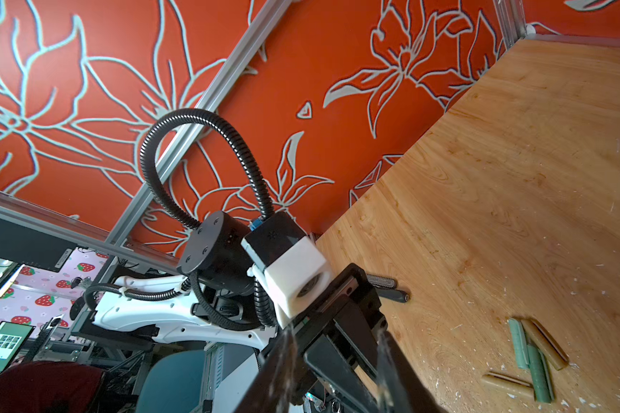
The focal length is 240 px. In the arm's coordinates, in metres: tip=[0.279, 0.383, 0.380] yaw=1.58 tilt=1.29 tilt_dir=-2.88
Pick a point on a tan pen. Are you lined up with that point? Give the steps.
Tan pen: at (537, 334)
Where the gripper would land, going straight down: (523, 404)
Offset right in the picture: about 0.050 m
Offset up in the picture: about 0.066 m
Picture right, in the arm's axes = (cos(yaw), sin(yaw)) = (cos(1.58), sin(1.58)) = (-0.009, 1.000)
Picture up, in the arm's axes = (-sin(yaw), cos(yaw)) = (-1.000, -0.009)
Move = offset right * picture right + offset up * picture up = 0.050 * (-0.009, 1.000) + 0.066 * (-1.000, -0.009) = (-0.066, 0.049) m
Goal = tip + move = (0.279, 0.383) + (-0.066, 0.049) = (0.213, 0.432) m
Length of the move = sqrt((-0.066)^2 + 0.049^2) = 0.082 m
Lined up (within 0.02 m)? 0.082 >= 0.02, so no
